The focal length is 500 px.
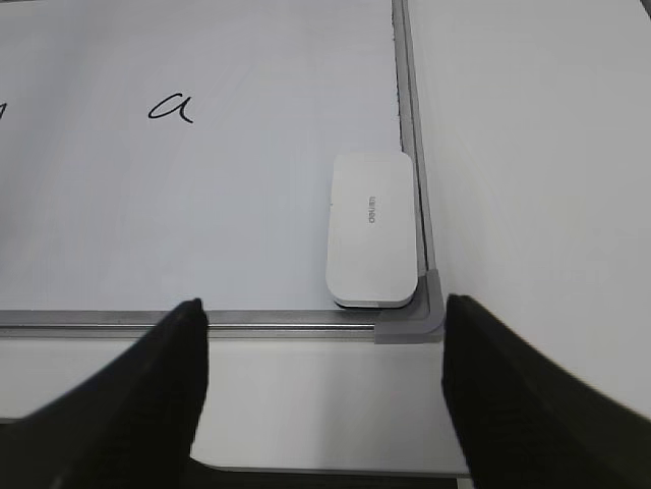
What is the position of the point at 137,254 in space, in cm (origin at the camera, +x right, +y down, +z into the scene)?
(-14.8, 2.2, 39.0)

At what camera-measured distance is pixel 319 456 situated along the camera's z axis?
30.0 cm

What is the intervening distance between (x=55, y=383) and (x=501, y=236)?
13.03 inches

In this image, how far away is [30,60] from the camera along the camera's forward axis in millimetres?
546

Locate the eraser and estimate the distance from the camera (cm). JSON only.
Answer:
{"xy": [373, 229], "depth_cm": 34.5}

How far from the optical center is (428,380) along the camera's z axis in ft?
1.048

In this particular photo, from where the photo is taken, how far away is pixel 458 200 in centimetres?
39.7

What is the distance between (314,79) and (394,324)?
268 mm

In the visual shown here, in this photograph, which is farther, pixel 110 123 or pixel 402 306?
pixel 110 123

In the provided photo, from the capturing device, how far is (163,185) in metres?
0.428

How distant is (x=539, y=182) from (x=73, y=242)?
375 mm

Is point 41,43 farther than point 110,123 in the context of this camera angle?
Yes

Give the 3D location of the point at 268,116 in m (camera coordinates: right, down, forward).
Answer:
(-0.056, -0.102, 0.466)

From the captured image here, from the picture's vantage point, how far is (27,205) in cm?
42.8

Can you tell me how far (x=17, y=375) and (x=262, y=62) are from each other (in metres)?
0.349

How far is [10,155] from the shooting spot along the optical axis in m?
0.465

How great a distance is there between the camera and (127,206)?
0.418 metres

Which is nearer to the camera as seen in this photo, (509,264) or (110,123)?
(509,264)
